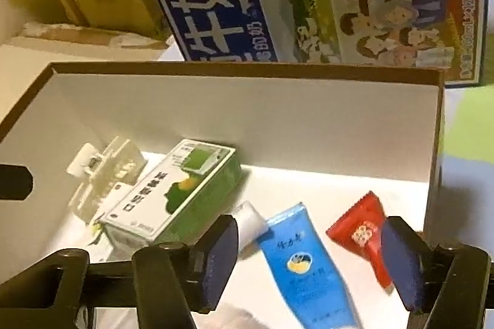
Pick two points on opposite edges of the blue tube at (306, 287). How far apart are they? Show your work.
True size: about 4.1 cm
Edge pixels: (284, 299), (338, 271)
Size in pixels = sqrt((338 - 284)^2 + (299 - 271)^2) = 61 px
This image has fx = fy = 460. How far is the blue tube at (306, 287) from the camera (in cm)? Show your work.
Depth = focal length * true size / size in pixels = 460 * 4.1 / 61 = 30.9 cm
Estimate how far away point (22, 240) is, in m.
0.339
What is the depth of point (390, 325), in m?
0.271
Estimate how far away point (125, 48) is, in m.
1.143
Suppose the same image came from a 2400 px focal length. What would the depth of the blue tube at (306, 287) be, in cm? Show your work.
Depth = focal length * true size / size in pixels = 2400 * 4.1 / 61 = 161.3 cm
